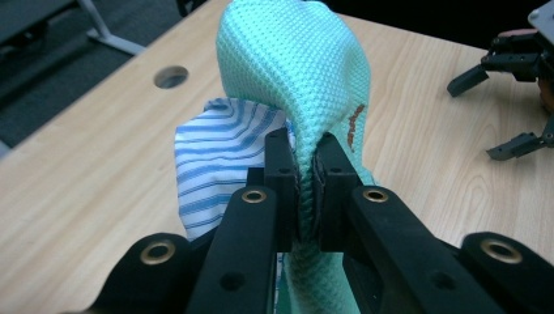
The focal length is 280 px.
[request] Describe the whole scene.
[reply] A black gripper pinches a teal textured cloth with a reddish-brown mark on it, and a blue-and-white striped cloth is just behind. Below is a light wood table with a round hole in its top, and parts of another black gripper show at the right edge. Dark flooring is visible beyond the table.
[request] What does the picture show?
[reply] A black robotic gripper is holding a teal textured cloth above a light wooden table, with a striped cloth behind it.
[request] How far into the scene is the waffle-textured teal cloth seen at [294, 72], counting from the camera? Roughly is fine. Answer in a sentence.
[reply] The camera is 10 centimeters from the waffle-textured teal cloth seen at [294, 72].
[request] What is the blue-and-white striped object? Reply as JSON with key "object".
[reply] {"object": "cloth"}
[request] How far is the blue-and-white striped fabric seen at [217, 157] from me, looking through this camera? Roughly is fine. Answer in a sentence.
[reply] I'd estimate 13 centimeters.
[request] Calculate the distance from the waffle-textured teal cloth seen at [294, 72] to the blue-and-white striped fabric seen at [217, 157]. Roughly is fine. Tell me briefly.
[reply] Best guess: 5 centimeters.
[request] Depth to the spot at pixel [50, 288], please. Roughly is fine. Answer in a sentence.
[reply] I'd estimate 25 centimeters.
